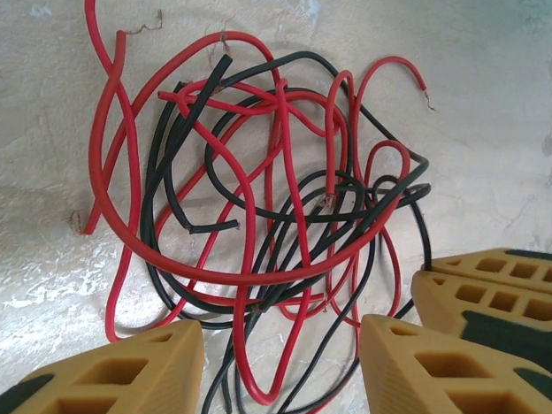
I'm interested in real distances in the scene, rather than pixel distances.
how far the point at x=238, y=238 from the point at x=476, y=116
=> Around 0.236 metres
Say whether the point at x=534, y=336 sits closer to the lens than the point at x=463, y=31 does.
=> Yes
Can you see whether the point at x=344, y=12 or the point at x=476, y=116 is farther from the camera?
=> The point at x=476, y=116
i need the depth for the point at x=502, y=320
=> Around 0.119 metres
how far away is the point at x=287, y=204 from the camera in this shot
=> Around 0.178 metres
